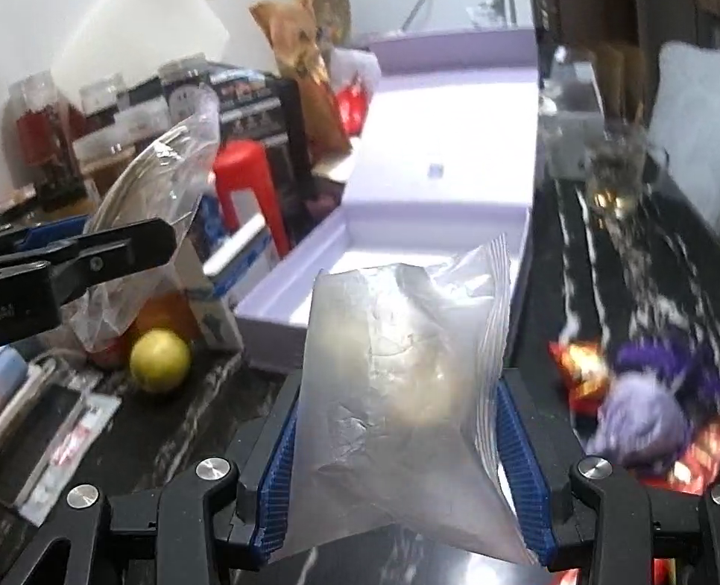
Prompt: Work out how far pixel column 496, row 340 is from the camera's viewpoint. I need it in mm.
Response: 108

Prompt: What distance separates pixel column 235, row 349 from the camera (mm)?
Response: 432

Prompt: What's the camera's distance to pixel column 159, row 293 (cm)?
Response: 40.2

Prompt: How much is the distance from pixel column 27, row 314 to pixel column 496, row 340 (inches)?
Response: 5.0

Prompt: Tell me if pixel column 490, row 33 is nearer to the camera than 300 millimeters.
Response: no

